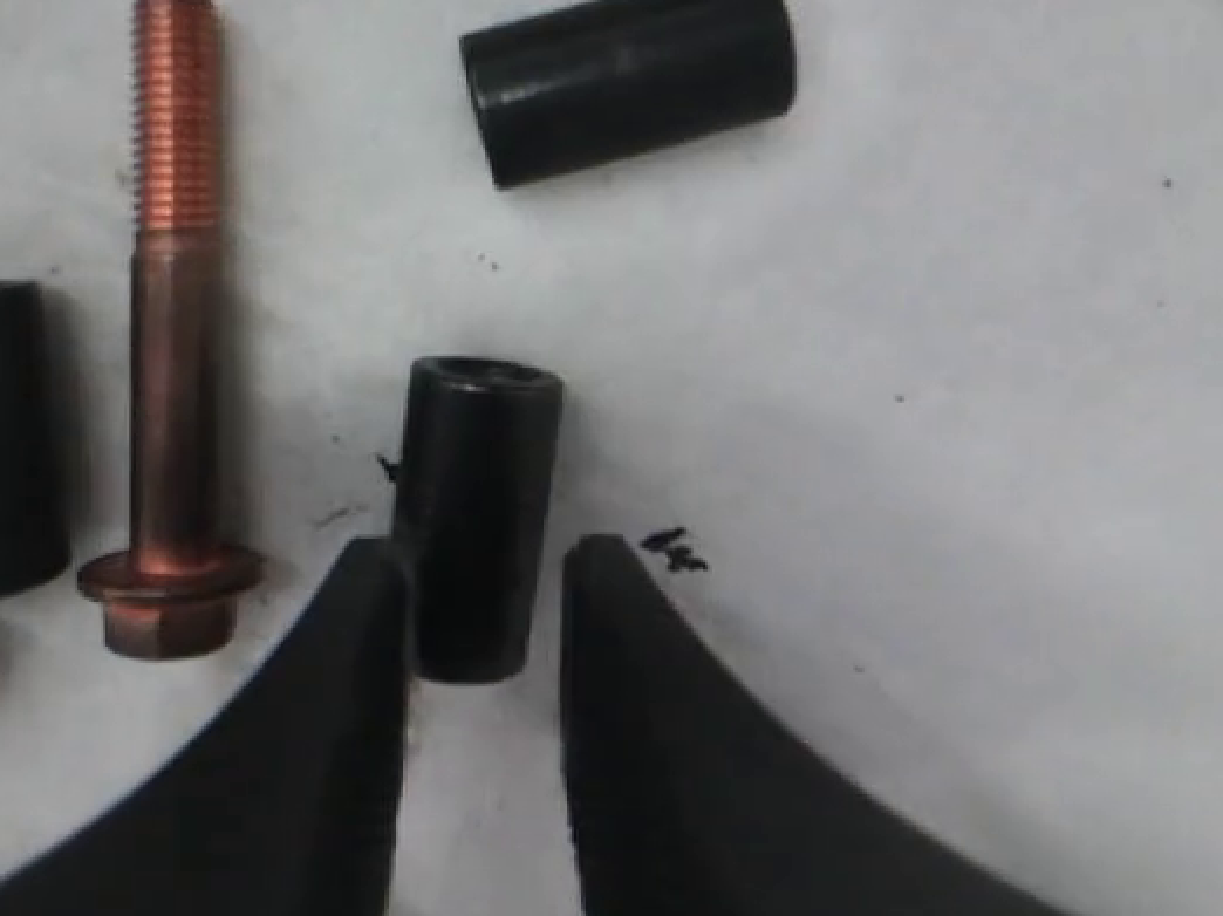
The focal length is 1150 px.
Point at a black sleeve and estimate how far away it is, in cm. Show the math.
Pixel: (479, 495)
Edges: (393, 509), (544, 532)
Apparent size = √((544 − 393)² + (532 − 509)²) = 153 px
True size ≈ 1.7 cm
Distance = focal length × true size ÷ apparent size = 1150 × 1.7 ÷ 153 = 12.8 cm
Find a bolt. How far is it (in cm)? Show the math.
Pixel: (167, 298)
Edges: (162, 658), (223, 40)
Apparent size = √((223 − 162)² + (658 − 40)²) = 621 px
True size ≈ 7.1 cm
Distance = focal length × true size ÷ apparent size = 1150 × 7.1 ÷ 621 = 13.1 cm
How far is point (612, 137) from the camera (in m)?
0.128
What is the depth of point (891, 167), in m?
0.142
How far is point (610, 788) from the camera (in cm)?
8.9
